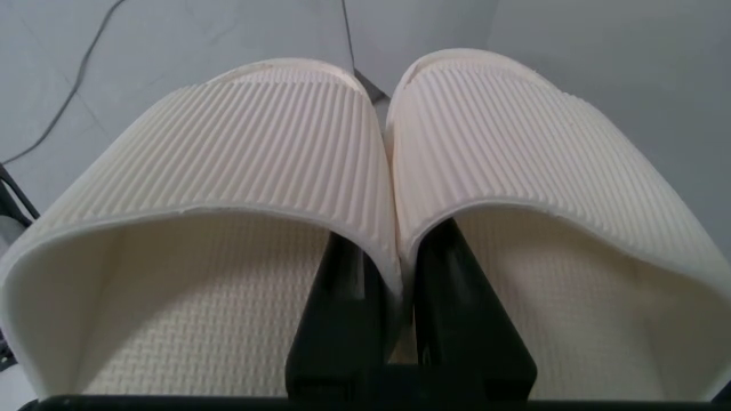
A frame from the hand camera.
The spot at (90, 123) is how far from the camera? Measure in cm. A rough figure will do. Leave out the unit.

81

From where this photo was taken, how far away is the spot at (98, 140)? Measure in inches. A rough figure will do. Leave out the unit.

32

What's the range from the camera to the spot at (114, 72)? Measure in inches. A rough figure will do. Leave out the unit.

33

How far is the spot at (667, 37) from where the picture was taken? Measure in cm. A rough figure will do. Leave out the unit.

22

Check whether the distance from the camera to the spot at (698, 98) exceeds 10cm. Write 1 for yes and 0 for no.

1

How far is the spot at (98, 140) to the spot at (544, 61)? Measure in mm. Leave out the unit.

883

